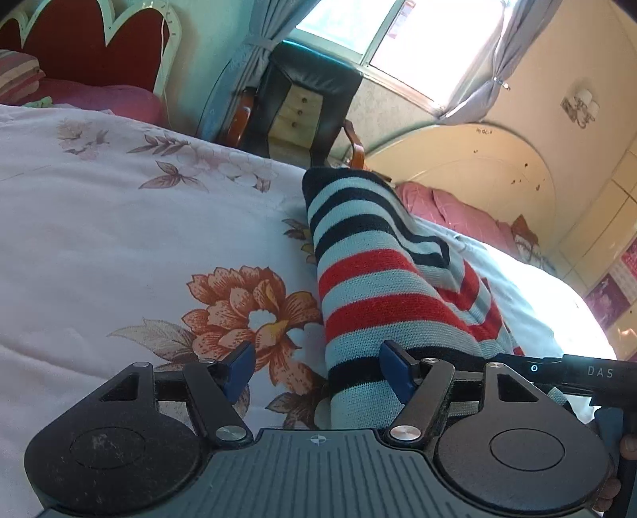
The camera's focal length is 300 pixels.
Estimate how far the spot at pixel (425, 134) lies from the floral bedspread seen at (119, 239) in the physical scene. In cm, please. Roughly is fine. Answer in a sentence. A string stretched from the floral bedspread seen at (119, 239) to the spot at pixel (425, 134) would measure 170 cm.
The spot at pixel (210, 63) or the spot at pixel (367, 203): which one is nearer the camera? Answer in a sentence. Between the spot at pixel (210, 63) and the spot at pixel (367, 203), the one closer to the camera is the spot at pixel (367, 203).
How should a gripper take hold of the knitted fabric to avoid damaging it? Pinch gently, without pulling threads
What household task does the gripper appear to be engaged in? Handling or folding a garment
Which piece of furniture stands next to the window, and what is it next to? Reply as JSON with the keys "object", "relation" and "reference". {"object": "black chair", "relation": "next to", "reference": "window"}
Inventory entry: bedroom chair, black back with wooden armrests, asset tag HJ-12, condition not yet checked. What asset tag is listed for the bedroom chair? HJ-12
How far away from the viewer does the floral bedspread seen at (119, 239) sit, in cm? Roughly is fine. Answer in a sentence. The floral bedspread seen at (119, 239) is at a depth of 17 cm.
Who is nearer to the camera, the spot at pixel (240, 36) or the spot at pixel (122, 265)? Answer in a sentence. Between the spot at pixel (240, 36) and the spot at pixel (122, 265), the one more in the foreground is the spot at pixel (122, 265).
